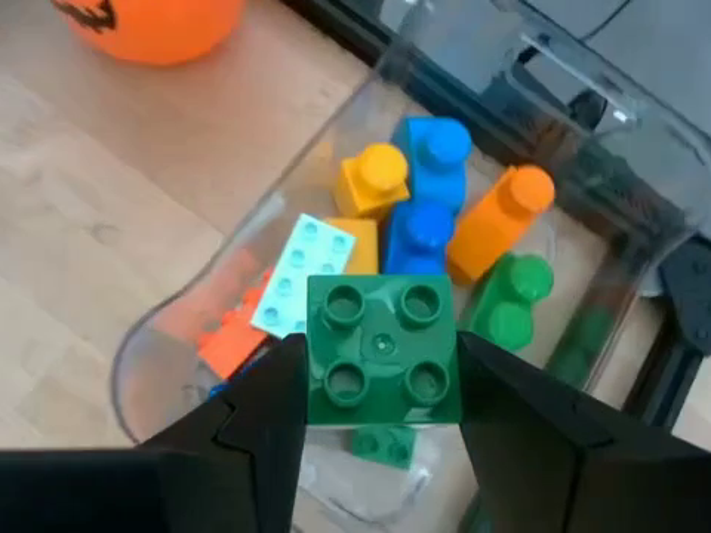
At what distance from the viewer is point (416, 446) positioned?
271mm

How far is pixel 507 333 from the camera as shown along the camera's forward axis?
0.259 metres

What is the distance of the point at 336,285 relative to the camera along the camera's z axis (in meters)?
0.101

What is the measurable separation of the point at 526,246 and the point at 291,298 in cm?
17.0

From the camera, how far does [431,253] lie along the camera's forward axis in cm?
24.8

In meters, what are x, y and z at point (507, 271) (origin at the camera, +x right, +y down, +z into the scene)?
(0.085, 0.003, 0.274)

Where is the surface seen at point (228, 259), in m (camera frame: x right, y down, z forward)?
(-0.075, -0.004, 0.279)

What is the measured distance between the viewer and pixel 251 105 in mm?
307

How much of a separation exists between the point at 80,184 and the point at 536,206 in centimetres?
26.0

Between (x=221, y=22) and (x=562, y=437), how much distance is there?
0.293 meters

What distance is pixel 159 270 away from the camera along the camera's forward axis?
269 millimetres

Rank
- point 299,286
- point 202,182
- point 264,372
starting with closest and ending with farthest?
point 264,372 → point 299,286 → point 202,182

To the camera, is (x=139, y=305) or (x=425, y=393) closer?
(x=425, y=393)

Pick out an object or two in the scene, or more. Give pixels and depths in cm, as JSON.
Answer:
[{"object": "green brick", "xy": [382, 351], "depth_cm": 10.1}]

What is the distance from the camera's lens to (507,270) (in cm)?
27.5

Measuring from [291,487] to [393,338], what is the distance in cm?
3.6

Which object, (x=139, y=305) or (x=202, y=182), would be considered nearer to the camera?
(x=139, y=305)

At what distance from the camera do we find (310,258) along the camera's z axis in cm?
24.2
